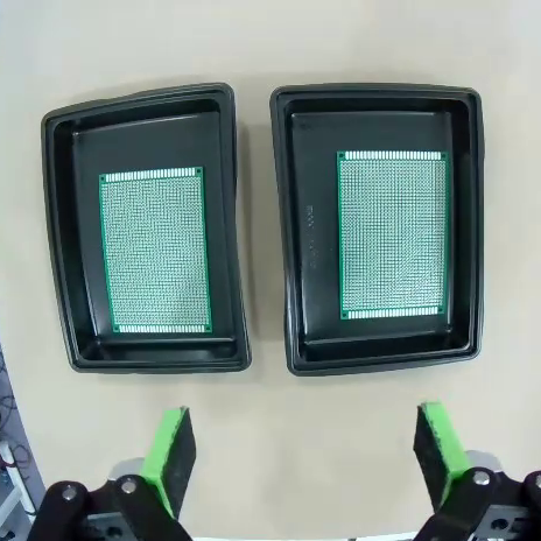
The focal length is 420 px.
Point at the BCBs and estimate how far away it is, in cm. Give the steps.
Location: (391, 234)
Edges: (393, 151), (395, 316)
Size in the image = √((395 - 393)² + (316 - 151)²) = 165 px
True size ≈ 12.0 cm
Distance = focal length · true size / size in the image = 420 · 12.0 / 165 = 30.5 cm
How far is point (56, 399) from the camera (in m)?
0.32
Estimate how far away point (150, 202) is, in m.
0.28
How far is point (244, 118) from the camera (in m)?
0.27
